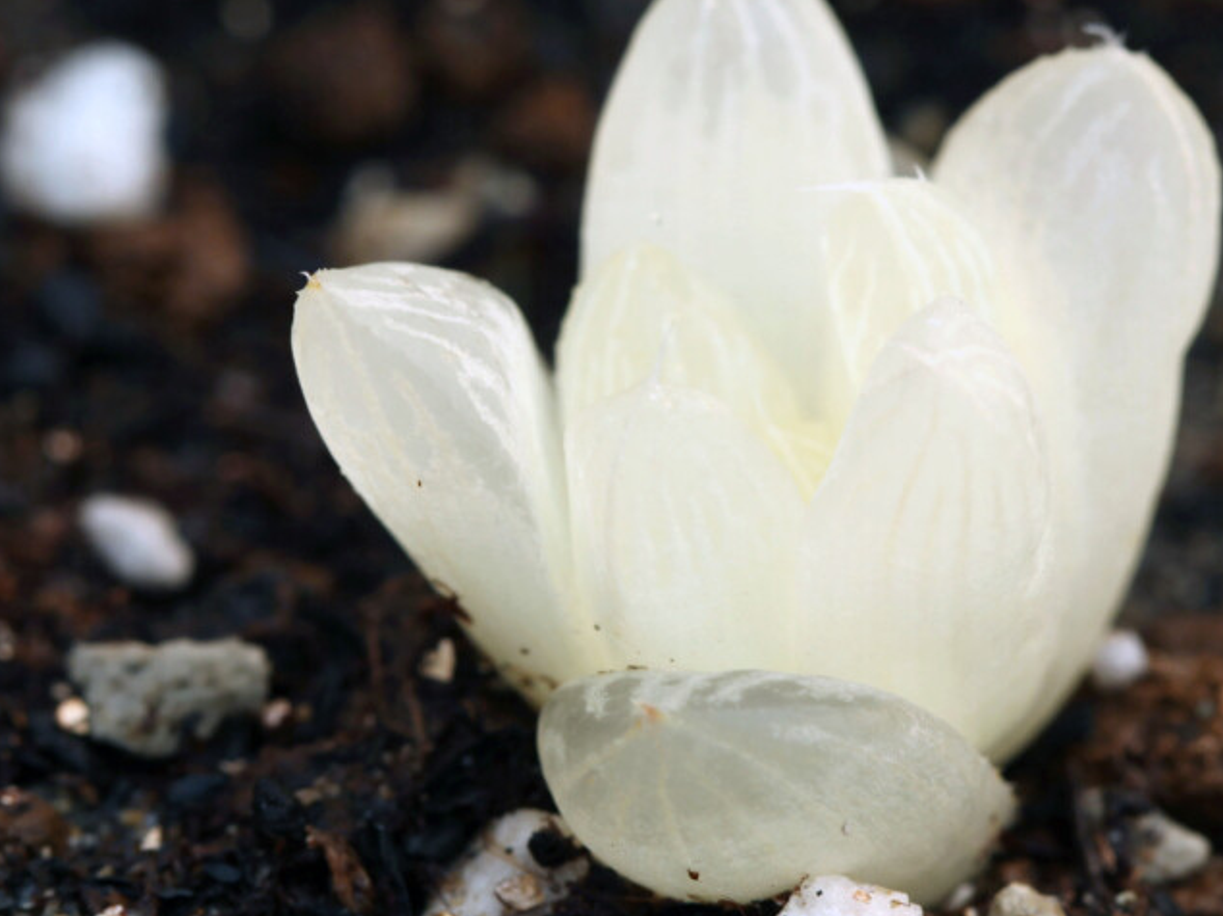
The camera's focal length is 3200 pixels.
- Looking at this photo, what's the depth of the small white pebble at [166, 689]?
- 6.7 cm
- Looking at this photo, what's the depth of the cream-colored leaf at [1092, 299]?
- 6.3 cm
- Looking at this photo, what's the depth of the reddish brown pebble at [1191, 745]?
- 6.7 cm
